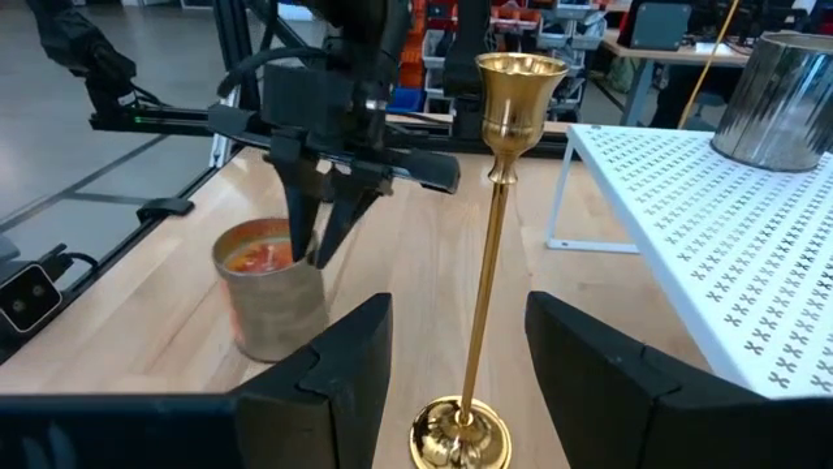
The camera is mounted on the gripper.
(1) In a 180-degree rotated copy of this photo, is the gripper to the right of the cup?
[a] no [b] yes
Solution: a
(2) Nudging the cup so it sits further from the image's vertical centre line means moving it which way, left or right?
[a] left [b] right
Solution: a
